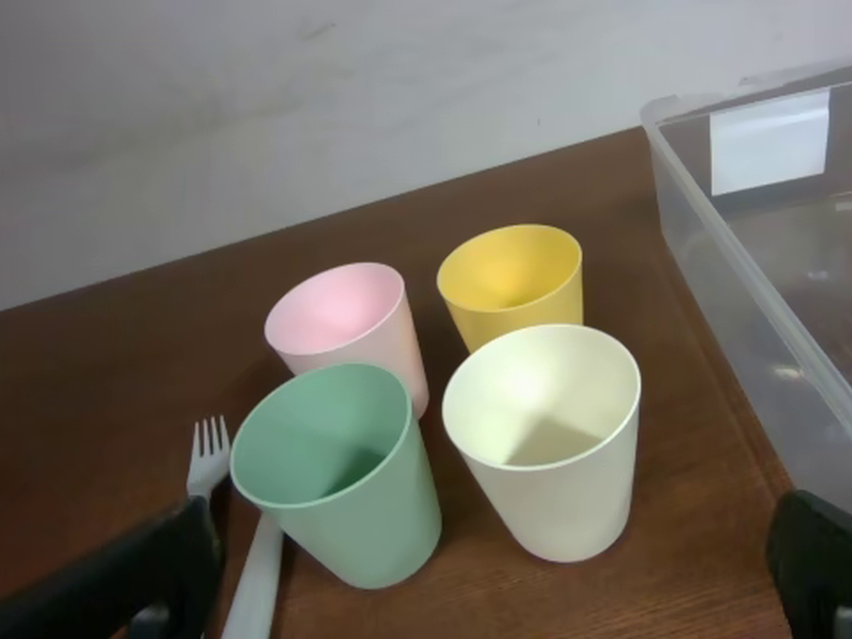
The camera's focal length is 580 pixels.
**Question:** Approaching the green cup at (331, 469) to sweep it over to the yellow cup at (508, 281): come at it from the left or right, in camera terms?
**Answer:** left

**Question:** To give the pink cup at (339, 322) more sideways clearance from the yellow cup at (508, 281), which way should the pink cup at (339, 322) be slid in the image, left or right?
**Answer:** left

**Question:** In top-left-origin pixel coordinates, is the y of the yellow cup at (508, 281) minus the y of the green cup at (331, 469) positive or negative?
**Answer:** negative

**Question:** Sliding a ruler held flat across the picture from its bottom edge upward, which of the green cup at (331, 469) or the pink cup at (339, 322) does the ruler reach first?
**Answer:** the green cup

